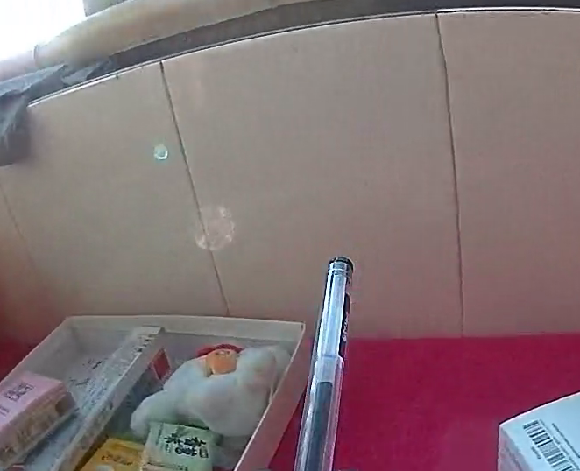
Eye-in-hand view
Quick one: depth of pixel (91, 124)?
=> 41.8 cm.
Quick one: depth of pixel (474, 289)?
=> 39.9 cm.
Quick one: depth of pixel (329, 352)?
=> 14.1 cm.
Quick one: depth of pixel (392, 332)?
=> 43.1 cm.
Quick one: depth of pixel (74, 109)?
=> 41.5 cm.
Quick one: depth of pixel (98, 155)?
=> 42.8 cm.
